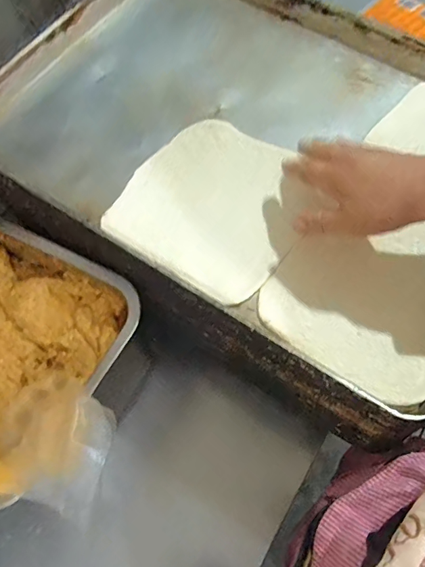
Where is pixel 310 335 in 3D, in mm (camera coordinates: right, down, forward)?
(93, 51, 398)

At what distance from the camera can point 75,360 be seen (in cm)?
49.6

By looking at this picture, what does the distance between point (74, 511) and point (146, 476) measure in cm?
20.8

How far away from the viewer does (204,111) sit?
561mm

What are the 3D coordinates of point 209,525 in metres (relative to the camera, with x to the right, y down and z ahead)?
(-0.005, 0.315, 0.529)

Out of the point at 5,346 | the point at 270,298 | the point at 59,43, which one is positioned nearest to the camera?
the point at 270,298

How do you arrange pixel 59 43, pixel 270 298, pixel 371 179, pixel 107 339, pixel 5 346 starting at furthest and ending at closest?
pixel 59 43 > pixel 5 346 > pixel 107 339 > pixel 270 298 > pixel 371 179

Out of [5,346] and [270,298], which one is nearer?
[270,298]

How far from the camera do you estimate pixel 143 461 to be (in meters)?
0.545

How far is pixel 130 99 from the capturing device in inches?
22.99

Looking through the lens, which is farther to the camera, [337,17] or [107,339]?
[337,17]

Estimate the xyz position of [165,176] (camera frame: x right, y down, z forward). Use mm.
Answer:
(-47, -109, 506)

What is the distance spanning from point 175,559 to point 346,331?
0.357m

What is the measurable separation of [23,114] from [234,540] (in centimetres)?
57.2

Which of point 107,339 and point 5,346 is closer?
point 107,339

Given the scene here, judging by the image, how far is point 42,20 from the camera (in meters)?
0.954

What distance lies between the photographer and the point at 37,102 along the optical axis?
22.74 inches

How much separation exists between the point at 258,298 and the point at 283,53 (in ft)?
1.082

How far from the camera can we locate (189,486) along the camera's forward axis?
546mm

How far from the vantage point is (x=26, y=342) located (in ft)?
1.737

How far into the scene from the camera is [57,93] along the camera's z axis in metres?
0.586

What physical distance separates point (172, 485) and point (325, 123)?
0.477 metres

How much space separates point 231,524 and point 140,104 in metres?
0.536
